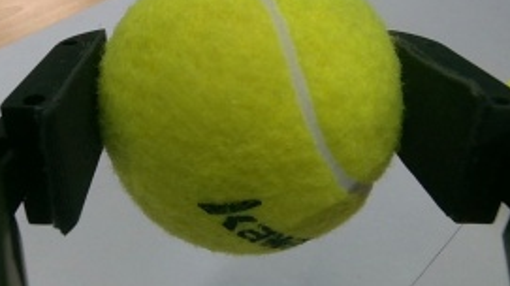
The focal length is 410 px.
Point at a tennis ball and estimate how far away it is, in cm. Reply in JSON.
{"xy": [249, 74], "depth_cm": 5.9}
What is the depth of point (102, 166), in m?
0.256
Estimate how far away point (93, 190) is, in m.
0.246
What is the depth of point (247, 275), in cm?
22.1
